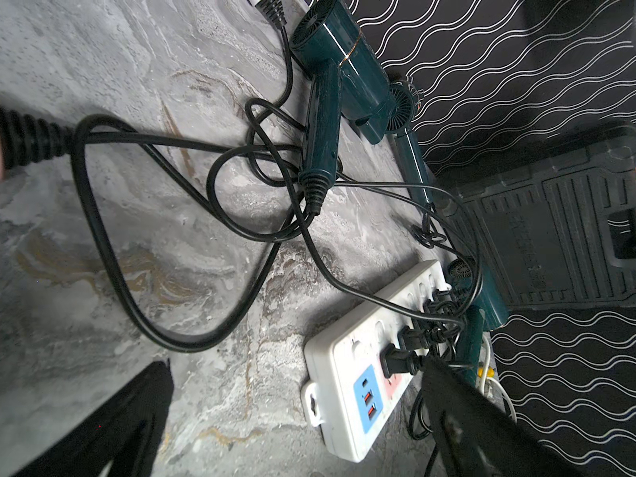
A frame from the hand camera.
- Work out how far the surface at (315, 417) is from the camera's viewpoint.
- 20.6 centimeters
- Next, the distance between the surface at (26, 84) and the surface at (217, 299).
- 13.6 centimeters
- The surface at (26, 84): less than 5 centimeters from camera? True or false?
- false
